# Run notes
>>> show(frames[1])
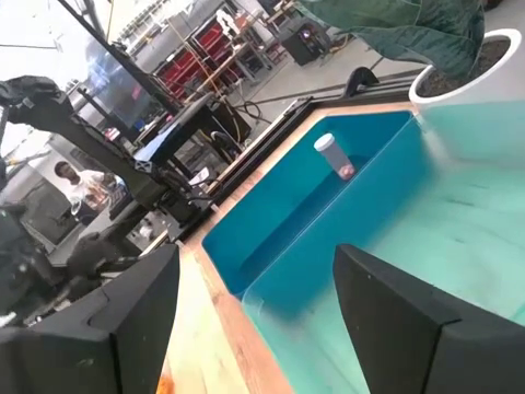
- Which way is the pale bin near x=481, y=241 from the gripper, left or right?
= right
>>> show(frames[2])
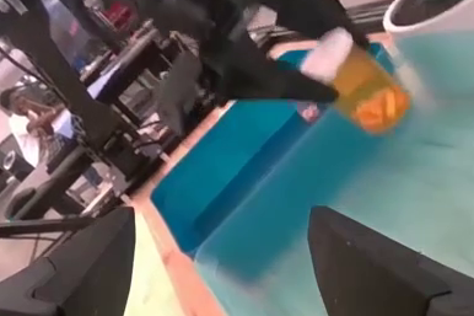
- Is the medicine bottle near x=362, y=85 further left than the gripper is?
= no
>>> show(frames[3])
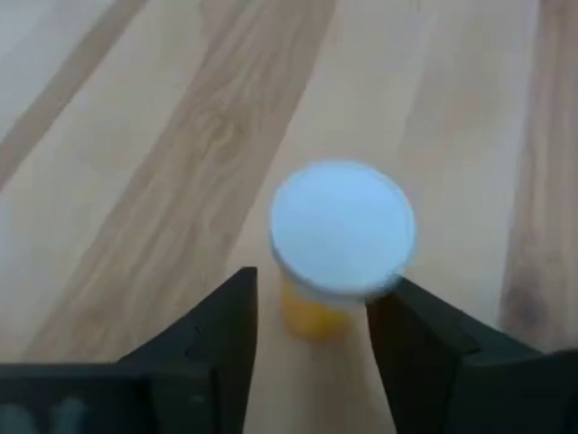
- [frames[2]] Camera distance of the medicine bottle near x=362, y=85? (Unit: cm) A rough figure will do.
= 26
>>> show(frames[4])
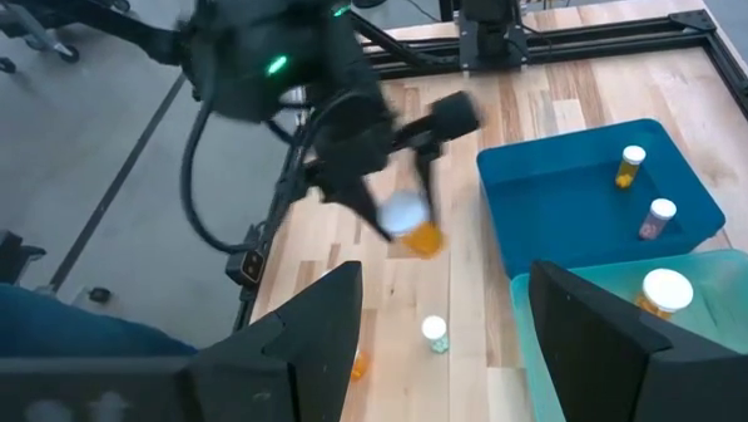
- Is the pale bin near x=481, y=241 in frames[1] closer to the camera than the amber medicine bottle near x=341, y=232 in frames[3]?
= no
